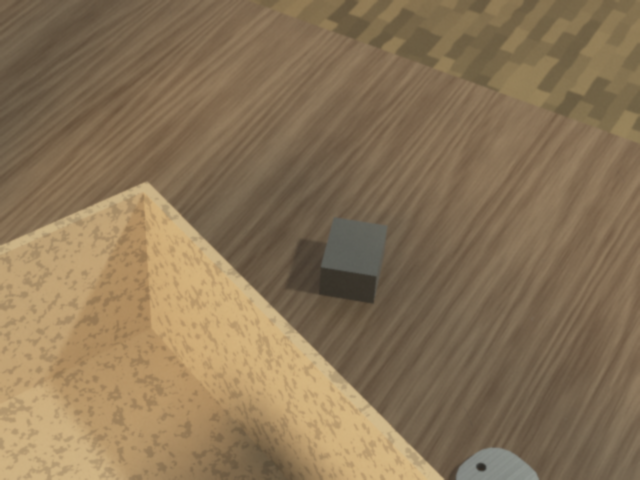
(1) Of point (163, 81) and the block at pixel (353, 260), which lies nearer to the camera?
Options: the block at pixel (353, 260) | point (163, 81)
Solution: the block at pixel (353, 260)
(2) Distance between point (132, 361) and the block at pixel (353, 260) please
Options: 22 mm | 98 mm | 46 mm
Solution: 98 mm
(3) How far apart, point to point, are point (629, 276) and point (178, 368)?
Options: 196 mm | 105 mm | 56 mm
Solution: 196 mm
(4) Depth to point (629, 276), please.
Options: 1015 mm | 312 mm | 562 mm
Solution: 562 mm
